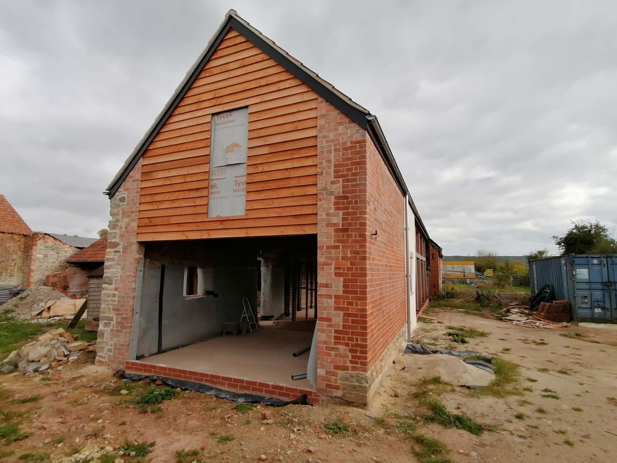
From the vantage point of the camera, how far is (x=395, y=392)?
525 cm

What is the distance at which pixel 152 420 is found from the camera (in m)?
4.36

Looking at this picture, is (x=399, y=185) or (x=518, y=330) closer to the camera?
(x=399, y=185)

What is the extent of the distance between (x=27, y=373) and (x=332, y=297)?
245 inches

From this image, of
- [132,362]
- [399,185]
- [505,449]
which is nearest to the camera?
[505,449]

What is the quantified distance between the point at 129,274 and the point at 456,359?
22.3ft

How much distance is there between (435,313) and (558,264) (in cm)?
590

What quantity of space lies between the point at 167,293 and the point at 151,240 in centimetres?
151

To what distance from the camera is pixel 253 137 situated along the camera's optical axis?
18.6 feet

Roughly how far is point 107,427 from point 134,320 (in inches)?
98.6

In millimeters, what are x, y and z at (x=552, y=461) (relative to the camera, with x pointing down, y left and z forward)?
(2442, -2596, 3357)

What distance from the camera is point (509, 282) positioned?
2759 centimetres

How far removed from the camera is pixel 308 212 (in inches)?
197

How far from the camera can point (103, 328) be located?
256 inches

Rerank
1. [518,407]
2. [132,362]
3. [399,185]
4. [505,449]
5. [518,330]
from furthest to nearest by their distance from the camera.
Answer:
[518,330], [399,185], [132,362], [518,407], [505,449]

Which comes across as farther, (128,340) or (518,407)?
(128,340)

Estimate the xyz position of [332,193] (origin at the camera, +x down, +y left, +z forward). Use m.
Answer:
(-0.59, -0.37, 4.88)

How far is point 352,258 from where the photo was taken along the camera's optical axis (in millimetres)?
4648

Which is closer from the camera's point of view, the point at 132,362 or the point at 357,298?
the point at 357,298

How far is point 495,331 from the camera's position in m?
11.1

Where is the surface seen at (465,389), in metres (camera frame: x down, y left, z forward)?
(2.67, -2.66, 5.34)

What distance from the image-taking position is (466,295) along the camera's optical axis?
21359 millimetres

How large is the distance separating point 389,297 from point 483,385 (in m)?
2.15
